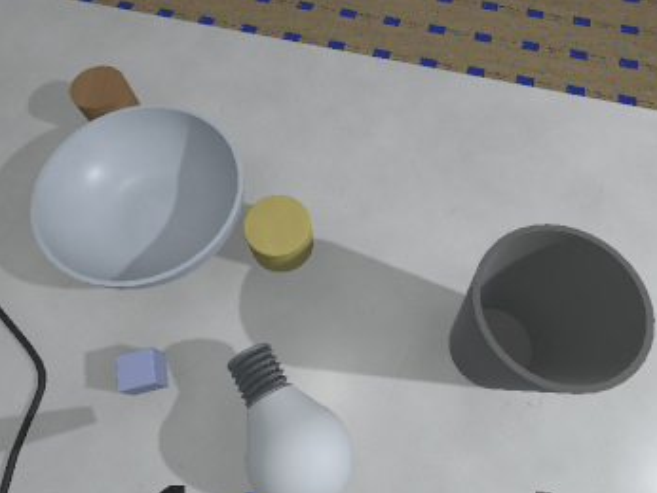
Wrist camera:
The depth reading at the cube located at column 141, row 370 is 231 millimeters.
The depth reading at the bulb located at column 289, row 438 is 186 millimeters.
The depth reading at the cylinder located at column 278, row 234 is 255 millimeters.
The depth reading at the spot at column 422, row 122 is 322 millimeters.
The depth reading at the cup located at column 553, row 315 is 225 millimeters.
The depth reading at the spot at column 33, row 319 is 266 millimeters.
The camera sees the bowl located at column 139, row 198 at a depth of 296 millimeters.
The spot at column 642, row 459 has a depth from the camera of 224 millimeters.
